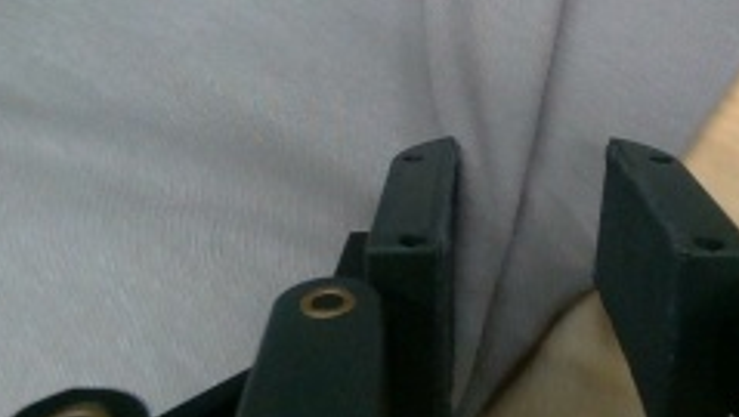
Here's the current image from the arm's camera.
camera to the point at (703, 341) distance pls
69 mm.

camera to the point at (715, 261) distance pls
66 mm.

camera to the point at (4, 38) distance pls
141 mm.

